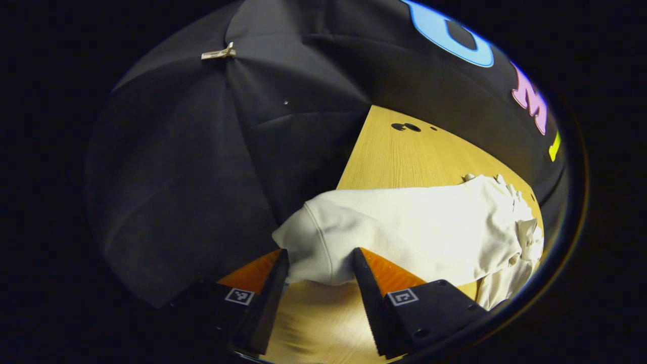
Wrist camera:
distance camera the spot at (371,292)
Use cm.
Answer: Estimated at 7.8 centimeters.
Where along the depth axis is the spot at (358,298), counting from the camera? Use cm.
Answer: Roughly 11.8 centimeters from the viewpoint.
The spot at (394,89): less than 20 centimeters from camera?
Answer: nope
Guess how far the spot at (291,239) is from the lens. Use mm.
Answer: Maybe 148 millimeters.
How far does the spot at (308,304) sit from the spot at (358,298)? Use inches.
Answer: Somewhere around 1.9 inches.
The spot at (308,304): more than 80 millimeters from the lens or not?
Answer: yep
